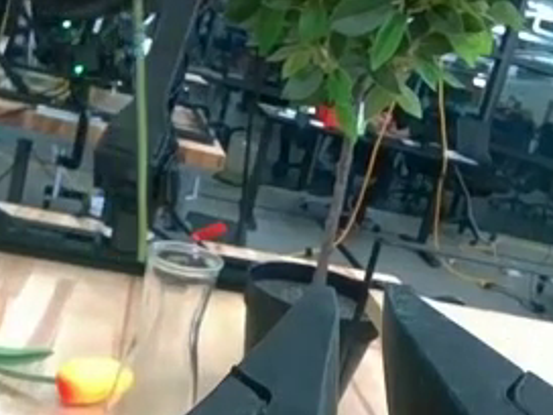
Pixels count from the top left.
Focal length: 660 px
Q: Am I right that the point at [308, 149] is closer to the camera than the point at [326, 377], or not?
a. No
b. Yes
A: a
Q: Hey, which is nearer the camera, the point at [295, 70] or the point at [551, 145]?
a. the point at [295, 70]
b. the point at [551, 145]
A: a
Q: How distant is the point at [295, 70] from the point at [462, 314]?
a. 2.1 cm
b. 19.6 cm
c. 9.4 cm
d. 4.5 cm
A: b
